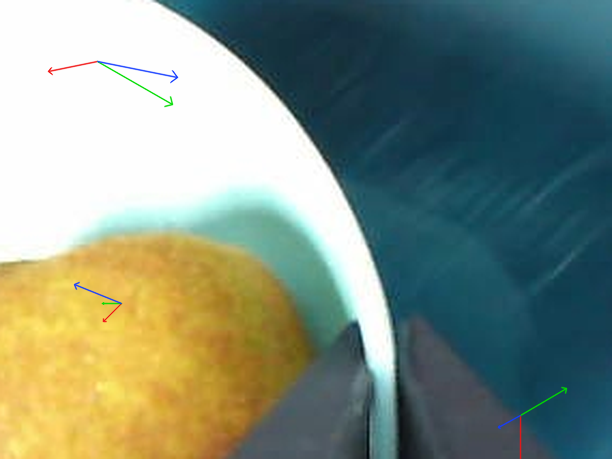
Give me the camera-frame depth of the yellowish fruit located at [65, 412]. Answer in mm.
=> 117
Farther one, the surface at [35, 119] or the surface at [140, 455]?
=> surface at [35, 119]
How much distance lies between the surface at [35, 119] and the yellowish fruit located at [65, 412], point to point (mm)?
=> 50
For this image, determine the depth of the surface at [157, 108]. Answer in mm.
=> 144
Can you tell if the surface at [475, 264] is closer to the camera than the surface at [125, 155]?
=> nope
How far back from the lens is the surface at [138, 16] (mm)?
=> 108
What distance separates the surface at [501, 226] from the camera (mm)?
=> 195
